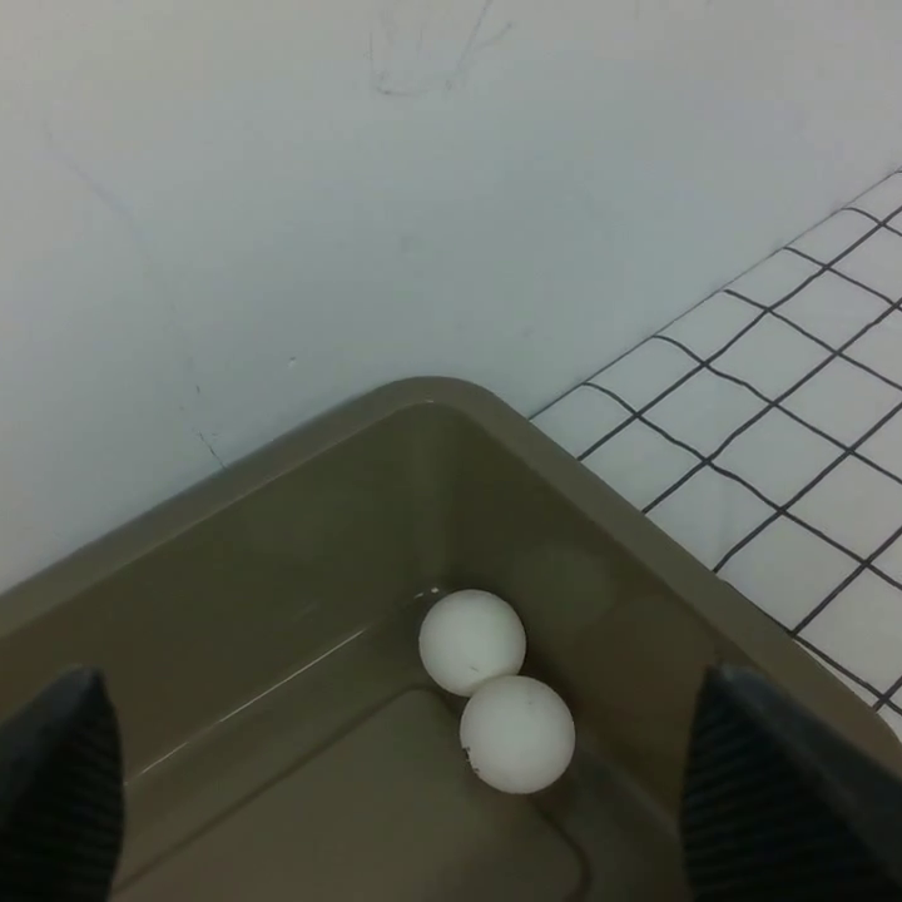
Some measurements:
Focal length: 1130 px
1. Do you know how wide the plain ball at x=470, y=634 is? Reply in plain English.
The breadth of the plain ball at x=470, y=634 is about 3.9cm.
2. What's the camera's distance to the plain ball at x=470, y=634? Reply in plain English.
The plain ball at x=470, y=634 appears at a camera distance of 41.0cm.
